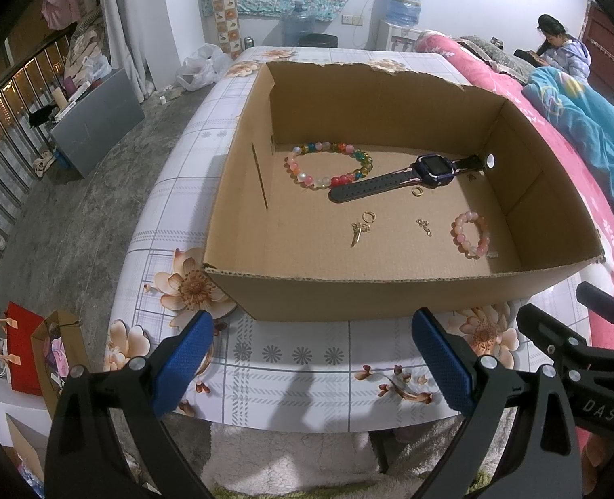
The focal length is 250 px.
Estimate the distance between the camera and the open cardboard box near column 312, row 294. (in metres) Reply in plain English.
By my estimate, the open cardboard box near column 312, row 294 is 0.118m from the camera.
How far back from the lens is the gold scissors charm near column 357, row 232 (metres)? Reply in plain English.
The depth of the gold scissors charm near column 357, row 232 is 0.235m.
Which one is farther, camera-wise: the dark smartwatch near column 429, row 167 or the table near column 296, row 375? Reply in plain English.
Between the dark smartwatch near column 429, row 167 and the table near column 296, row 375, the object deeper in the scene is the dark smartwatch.
